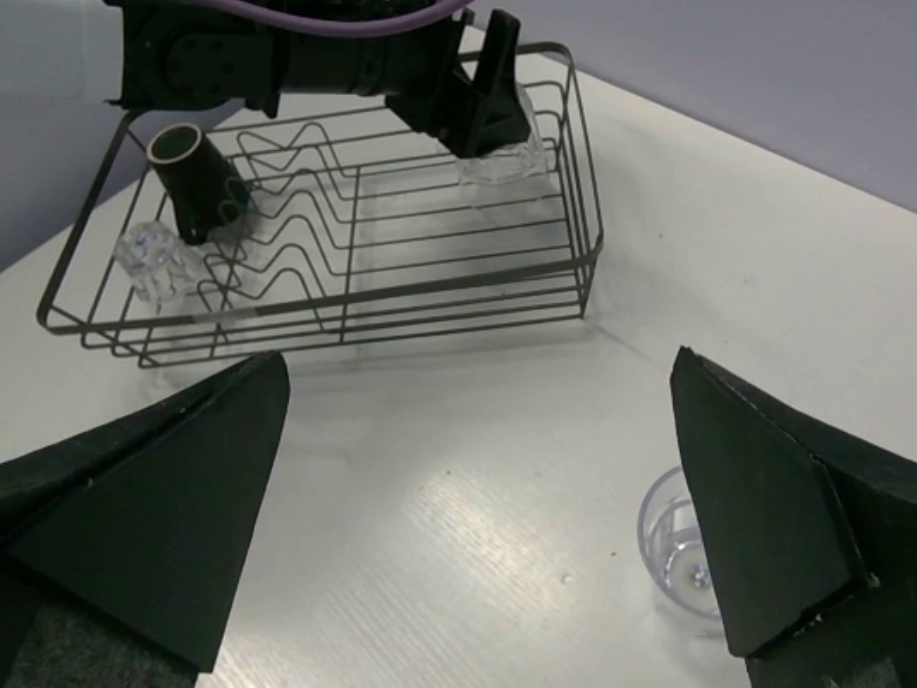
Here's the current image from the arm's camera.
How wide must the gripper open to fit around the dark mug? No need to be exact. ~6cm.
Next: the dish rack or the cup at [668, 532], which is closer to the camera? The cup.
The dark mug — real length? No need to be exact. ~10cm.
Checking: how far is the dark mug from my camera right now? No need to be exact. ~60cm.
